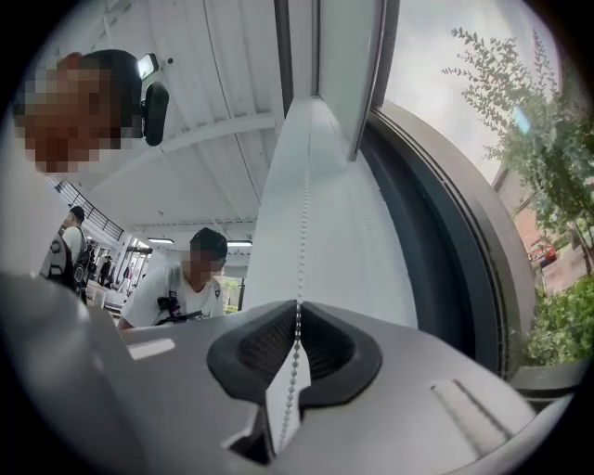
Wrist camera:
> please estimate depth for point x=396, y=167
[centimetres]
22.9
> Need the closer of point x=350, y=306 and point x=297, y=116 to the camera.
point x=350, y=306
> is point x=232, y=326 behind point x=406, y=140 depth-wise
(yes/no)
No
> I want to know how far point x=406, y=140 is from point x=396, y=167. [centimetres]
6.0
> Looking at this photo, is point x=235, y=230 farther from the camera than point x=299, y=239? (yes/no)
Yes
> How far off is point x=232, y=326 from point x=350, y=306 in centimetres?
14.2
